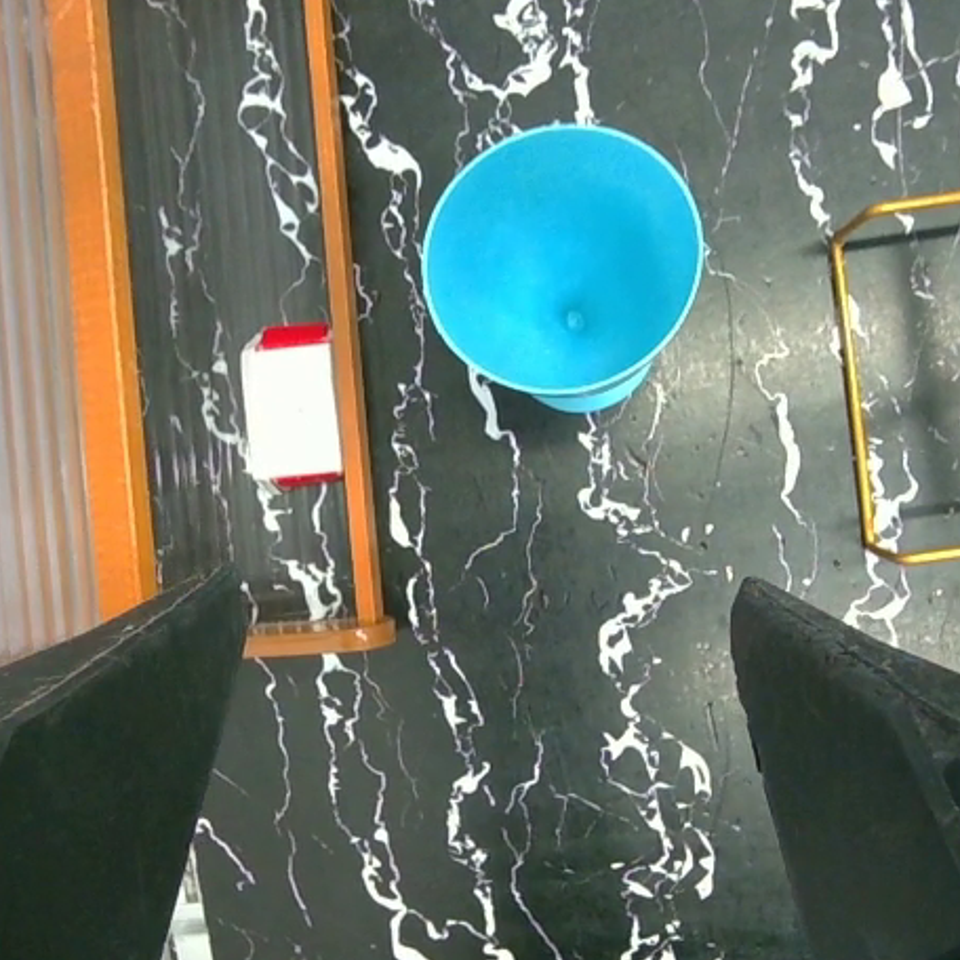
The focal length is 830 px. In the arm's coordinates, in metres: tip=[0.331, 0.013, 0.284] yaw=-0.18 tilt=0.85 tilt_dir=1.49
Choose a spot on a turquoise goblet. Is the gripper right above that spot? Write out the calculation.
Turquoise goblet: pixel (561, 251)
Where the gripper would land: (553, 513)
Offset right in the picture ≈ 0.007 m
Offset up in the picture ≈ 0.109 m
Picture right, in the arm's axes = (cos(yaw), sin(yaw)) = (cos(-0.18), sin(-0.18)) = (0.984, -0.179)
Picture up, in the arm's axes = (-sin(yaw), cos(yaw)) = (0.179, 0.984)
Move = offset right · picture right + offset up · picture up = 0.007 · (0.984, -0.179) + 0.109 · (0.179, 0.984) = (0.026, 0.106) m
New position = tip + move = (0.331, 0.013) + (0.026, 0.106) = (0.357, 0.119) m
Distance to move = √(0.026² + 0.106²) = 0.109 m
Lined up (within 0.02 m)? 0.109 ≥ 0.02, so no
